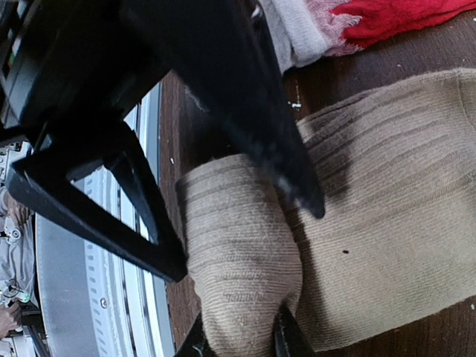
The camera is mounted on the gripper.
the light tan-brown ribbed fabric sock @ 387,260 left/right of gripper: right
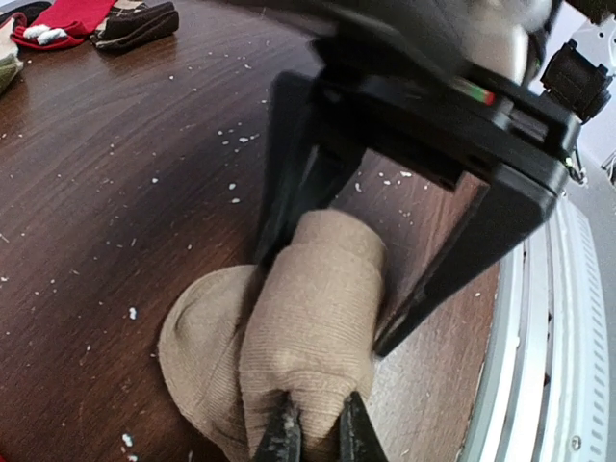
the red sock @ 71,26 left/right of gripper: left
